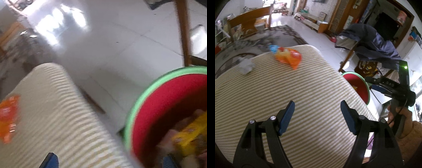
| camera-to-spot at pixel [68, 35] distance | 2.11 m |
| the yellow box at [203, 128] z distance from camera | 0.28 m |
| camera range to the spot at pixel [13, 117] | 0.30 m |
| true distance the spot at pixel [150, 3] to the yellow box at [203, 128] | 0.49 m |
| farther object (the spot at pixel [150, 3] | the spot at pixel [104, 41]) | The spot at pixel [104, 41] |
